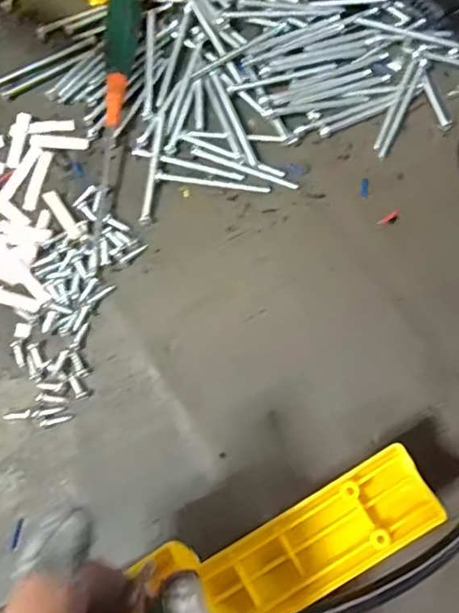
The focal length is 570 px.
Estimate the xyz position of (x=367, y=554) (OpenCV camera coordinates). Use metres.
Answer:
(0.052, 0.093, 0.216)

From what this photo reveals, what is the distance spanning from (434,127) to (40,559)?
26.4 cm

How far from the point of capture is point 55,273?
0.28m

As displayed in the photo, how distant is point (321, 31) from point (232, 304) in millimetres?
153

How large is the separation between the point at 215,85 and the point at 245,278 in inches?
4.10

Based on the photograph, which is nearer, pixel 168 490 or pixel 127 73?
pixel 168 490

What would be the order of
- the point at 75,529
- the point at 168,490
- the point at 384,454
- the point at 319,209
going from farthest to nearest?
the point at 319,209 > the point at 168,490 > the point at 384,454 > the point at 75,529

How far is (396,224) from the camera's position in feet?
0.93

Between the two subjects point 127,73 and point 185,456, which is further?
point 127,73

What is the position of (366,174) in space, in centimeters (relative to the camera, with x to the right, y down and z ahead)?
(7.0, -6.8, 29.1)

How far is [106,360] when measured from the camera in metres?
0.27

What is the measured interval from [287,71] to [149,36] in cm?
7.4

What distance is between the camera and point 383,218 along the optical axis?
285 mm

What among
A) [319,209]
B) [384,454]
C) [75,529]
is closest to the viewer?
[75,529]

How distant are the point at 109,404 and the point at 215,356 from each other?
0.176 ft

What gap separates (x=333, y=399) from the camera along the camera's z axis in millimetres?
267

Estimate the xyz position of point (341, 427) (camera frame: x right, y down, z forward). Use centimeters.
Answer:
(5.2, 5.6, 26.4)

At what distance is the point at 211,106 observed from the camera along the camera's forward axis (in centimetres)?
29.5

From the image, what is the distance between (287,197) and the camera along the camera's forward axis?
287 millimetres

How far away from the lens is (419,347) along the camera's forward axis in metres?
0.27

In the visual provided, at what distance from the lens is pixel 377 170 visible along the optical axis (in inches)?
11.49

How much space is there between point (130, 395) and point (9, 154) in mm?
138
